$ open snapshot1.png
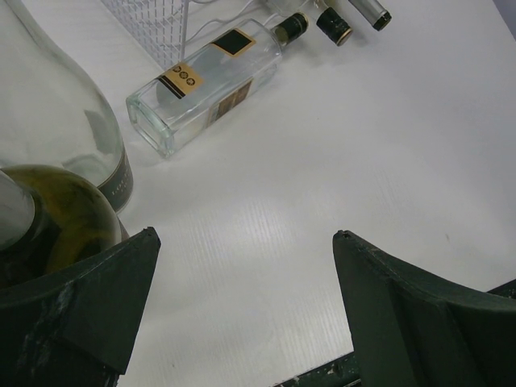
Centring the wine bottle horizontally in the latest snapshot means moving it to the right.
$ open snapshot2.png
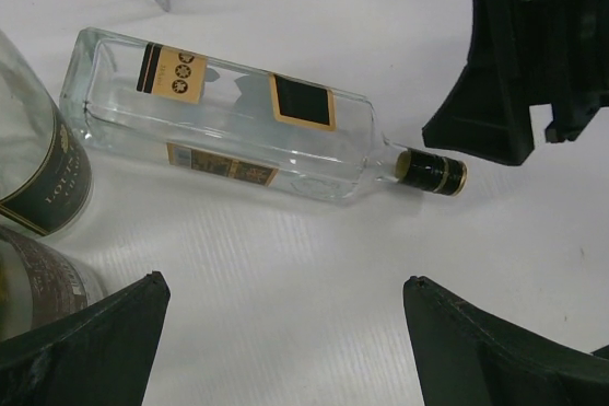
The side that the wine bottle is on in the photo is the left.
